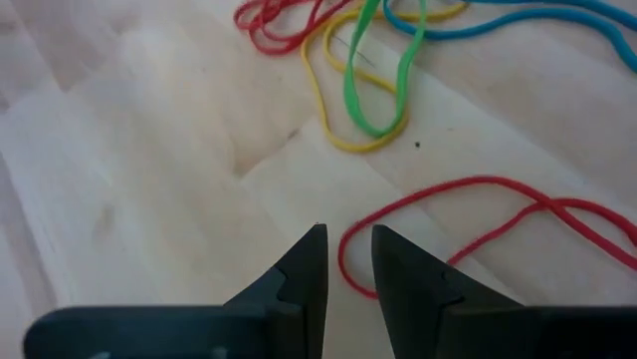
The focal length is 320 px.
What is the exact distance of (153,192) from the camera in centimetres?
14.1

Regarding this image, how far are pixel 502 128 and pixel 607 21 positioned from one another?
63 millimetres

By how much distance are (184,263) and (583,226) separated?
13.9cm

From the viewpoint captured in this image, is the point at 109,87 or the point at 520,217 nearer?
the point at 520,217

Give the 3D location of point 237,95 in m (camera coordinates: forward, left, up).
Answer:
(0.152, 0.040, 0.041)

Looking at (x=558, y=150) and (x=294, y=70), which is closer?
(x=558, y=150)

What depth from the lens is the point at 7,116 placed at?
183mm

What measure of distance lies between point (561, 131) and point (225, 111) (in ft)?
0.446

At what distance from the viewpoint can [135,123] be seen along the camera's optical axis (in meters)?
0.160

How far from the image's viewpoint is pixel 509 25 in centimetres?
13.4

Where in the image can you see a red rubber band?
(345, 268)

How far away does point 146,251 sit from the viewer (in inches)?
5.16

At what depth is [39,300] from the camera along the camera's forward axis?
13.3 centimetres

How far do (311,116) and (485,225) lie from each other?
0.080 m

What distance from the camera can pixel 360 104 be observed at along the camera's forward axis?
0.445 feet

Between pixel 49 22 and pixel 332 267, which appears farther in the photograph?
pixel 49 22

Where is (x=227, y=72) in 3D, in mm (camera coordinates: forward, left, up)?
(159, 46, 55)

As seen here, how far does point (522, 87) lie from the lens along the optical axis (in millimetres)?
123
